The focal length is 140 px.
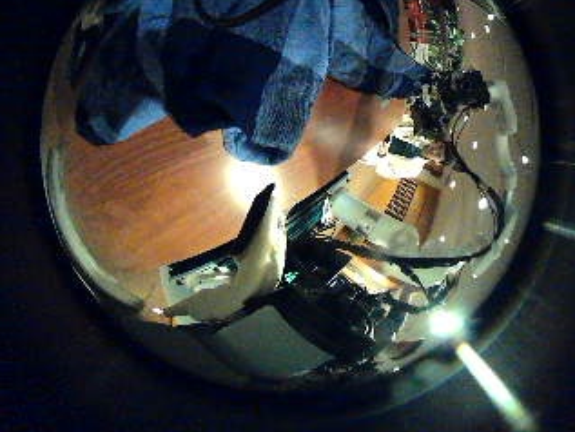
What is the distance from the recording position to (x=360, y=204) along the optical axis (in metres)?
0.418

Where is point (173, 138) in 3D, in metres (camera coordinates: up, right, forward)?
(0.043, -0.083, 0.069)

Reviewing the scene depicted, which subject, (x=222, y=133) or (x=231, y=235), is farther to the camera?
(x=231, y=235)

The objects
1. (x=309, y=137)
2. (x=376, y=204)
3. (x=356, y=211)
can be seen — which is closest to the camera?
(x=309, y=137)

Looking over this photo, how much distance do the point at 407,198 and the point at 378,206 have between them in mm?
1552

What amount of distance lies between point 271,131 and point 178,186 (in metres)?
0.090

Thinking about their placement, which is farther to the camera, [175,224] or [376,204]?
[376,204]

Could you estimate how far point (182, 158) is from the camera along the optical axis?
0.273ft

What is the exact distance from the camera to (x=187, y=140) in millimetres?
76

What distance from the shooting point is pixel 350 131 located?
0.652 feet

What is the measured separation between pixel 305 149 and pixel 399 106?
60.9 cm

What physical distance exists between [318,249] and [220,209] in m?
0.460

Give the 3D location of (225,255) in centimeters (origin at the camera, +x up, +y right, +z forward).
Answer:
(-9.5, -13.0, 30.6)

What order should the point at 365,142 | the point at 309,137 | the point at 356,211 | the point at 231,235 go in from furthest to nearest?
1. the point at 356,211
2. the point at 365,142
3. the point at 231,235
4. the point at 309,137

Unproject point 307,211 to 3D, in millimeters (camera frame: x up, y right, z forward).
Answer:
(11, 56, 402)

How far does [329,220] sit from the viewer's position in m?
0.543

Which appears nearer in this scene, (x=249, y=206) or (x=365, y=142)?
(x=249, y=206)

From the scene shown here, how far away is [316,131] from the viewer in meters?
0.147

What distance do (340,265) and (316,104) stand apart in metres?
0.463

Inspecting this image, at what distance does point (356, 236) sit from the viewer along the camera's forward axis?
14.067 feet

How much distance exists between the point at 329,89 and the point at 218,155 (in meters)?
0.149

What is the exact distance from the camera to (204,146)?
0.086m

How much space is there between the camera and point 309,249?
0.548m
